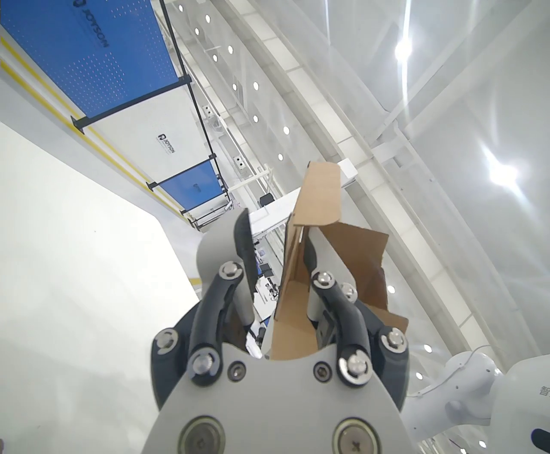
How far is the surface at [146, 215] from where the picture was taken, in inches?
23.2 inches
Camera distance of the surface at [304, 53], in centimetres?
427.8 centimetres
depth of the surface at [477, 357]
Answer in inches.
15.6 inches
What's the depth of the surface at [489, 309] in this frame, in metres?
3.732 metres
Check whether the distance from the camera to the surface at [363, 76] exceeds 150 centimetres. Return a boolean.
true
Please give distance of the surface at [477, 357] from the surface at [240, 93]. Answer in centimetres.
727.5 centimetres
